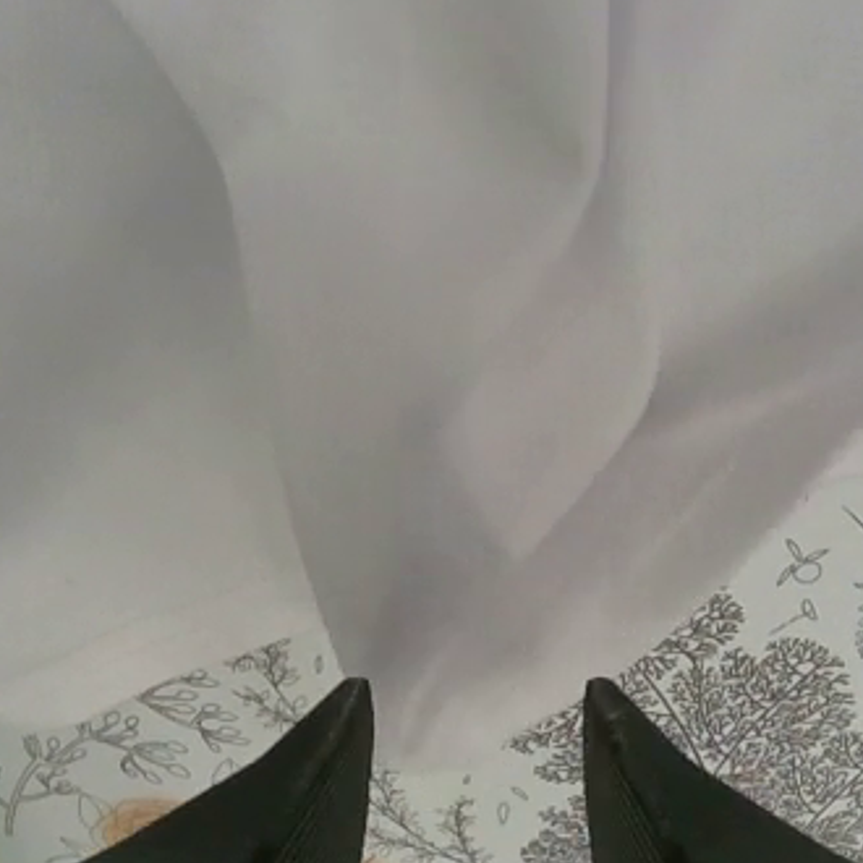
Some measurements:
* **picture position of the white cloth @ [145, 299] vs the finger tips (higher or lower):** higher
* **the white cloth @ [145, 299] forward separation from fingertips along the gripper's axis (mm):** 70
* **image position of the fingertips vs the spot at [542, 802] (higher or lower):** higher
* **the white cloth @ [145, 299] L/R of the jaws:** left
